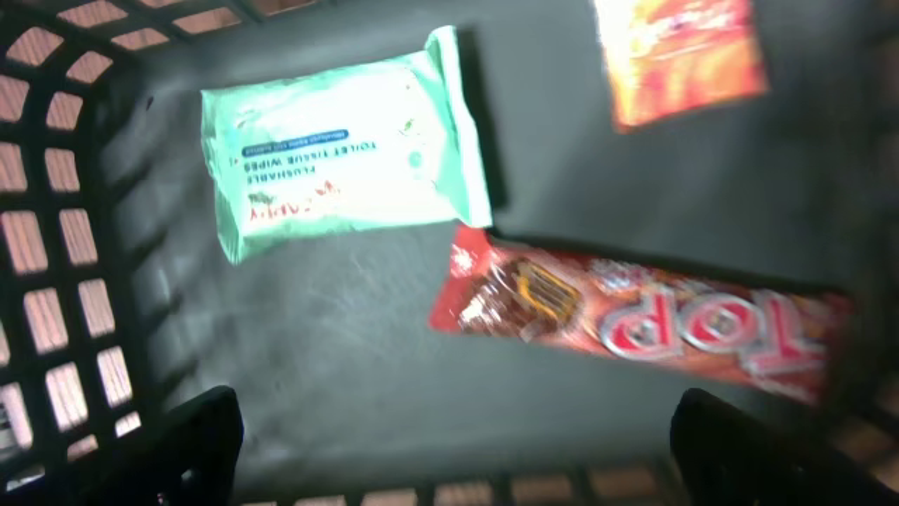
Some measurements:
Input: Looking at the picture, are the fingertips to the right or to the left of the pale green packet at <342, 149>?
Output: right
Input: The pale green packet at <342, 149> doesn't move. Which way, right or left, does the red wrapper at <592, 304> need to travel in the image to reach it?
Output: left
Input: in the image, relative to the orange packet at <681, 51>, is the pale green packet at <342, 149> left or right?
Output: left
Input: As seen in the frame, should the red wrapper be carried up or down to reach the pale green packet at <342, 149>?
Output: up
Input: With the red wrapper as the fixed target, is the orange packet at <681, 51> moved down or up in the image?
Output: down
